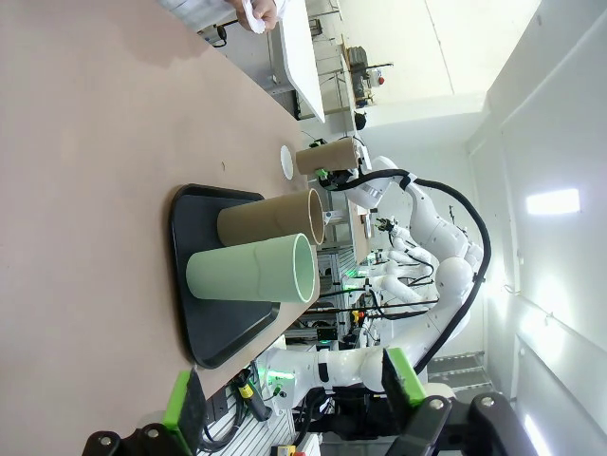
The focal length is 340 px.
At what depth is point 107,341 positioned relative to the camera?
11.62 inches

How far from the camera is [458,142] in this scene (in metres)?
4.531

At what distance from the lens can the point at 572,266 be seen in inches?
87.25

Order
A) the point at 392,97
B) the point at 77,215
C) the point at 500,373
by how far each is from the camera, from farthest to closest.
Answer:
the point at 392,97
the point at 500,373
the point at 77,215

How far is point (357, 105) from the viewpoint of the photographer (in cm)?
455.6

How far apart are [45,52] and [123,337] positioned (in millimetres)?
296

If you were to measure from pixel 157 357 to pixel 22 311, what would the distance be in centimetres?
19.2

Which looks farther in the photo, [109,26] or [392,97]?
[392,97]

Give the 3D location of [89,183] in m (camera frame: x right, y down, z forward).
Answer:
(-0.203, -0.050, 0.294)

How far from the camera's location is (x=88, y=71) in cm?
28.7

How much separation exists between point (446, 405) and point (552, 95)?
10.958 ft

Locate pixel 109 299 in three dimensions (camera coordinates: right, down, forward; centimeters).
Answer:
(-18.9, 6.5, 30.8)

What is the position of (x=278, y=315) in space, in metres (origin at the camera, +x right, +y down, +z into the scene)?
(-0.043, 0.187, 0.782)

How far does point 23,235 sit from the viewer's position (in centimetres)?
21.4

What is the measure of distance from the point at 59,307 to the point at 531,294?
12.592ft

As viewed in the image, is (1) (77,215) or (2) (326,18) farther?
(2) (326,18)

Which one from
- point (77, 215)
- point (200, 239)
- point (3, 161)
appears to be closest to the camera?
point (3, 161)

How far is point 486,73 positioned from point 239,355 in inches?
187.77

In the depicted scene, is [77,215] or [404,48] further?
[404,48]

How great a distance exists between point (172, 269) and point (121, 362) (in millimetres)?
144

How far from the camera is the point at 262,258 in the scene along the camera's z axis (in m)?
0.393

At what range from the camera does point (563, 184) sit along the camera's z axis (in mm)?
2298

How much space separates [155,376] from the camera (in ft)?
1.165
